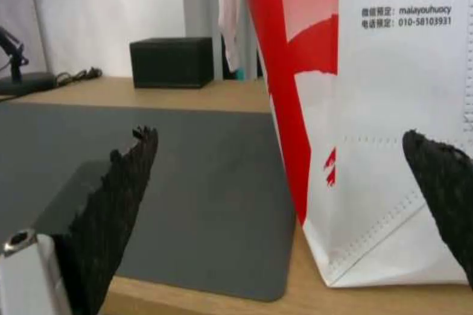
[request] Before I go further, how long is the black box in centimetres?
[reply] About 22.5 centimeters
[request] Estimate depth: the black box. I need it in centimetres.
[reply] About 79.5 centimeters
